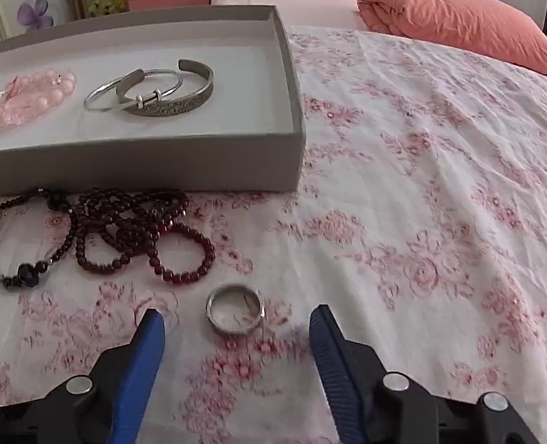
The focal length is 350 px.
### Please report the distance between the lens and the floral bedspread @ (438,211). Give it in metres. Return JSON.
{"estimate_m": 0.166}

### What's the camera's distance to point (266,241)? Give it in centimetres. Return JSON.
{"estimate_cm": 14.8}

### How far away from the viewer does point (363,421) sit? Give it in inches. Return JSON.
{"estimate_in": 2.5}

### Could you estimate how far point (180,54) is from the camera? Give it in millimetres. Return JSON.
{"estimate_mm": 259}

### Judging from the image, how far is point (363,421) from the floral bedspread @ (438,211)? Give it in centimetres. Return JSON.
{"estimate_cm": 12.9}

